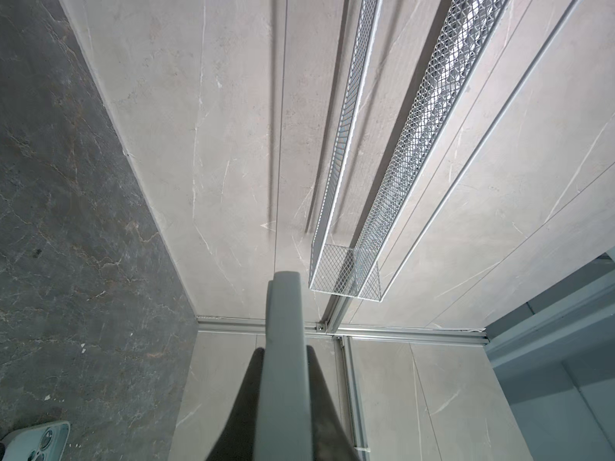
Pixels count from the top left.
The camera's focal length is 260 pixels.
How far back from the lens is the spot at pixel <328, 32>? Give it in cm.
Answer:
28.7
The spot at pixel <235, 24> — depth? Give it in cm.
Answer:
27.3
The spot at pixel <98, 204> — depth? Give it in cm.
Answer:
29.7
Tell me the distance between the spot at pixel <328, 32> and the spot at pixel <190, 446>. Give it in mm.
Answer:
877
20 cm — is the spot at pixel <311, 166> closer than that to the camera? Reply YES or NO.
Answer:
NO
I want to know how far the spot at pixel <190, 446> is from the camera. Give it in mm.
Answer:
657
